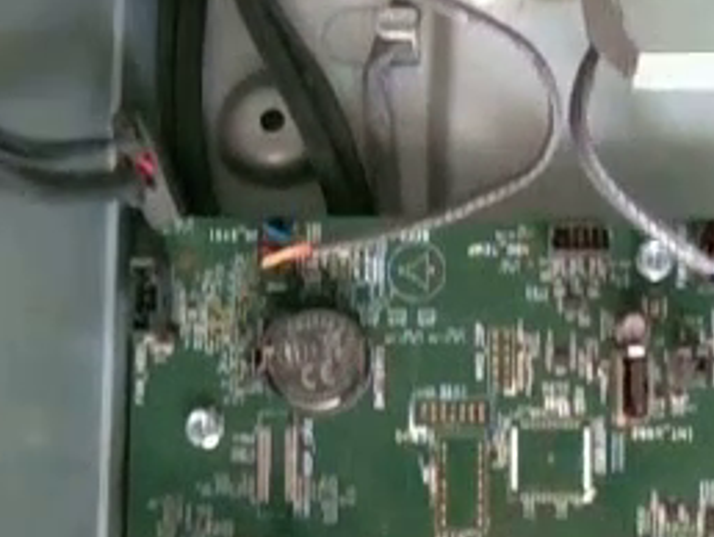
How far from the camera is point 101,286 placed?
232 millimetres

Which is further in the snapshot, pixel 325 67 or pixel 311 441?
pixel 325 67

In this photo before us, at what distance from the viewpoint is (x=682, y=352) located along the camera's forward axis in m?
0.216

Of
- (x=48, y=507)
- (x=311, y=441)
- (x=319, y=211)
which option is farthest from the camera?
(x=319, y=211)

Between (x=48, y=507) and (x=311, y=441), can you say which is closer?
(x=48, y=507)

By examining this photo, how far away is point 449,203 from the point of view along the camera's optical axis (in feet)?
0.816

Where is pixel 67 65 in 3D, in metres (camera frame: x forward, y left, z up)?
(0.215, 0.053, 0.038)

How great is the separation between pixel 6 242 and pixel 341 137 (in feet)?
0.272

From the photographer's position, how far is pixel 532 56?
0.692ft

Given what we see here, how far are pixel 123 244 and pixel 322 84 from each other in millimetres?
57

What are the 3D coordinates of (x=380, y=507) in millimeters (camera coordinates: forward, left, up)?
(228, -5, -50)

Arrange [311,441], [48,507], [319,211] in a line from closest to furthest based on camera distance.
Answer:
[48,507]
[311,441]
[319,211]

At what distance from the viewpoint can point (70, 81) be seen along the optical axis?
0.708 feet

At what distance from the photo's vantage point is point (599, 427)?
22.3 cm

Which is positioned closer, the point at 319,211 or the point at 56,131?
the point at 56,131

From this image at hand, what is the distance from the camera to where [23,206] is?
199 mm

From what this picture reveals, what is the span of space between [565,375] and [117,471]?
96 millimetres

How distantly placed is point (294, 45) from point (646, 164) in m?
0.084

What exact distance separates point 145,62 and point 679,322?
12.9cm

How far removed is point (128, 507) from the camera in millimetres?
236

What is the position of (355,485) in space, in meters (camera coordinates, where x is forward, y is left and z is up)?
(0.229, 0.000, -0.045)

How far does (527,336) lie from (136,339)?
8.2cm

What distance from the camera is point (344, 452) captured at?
0.231m
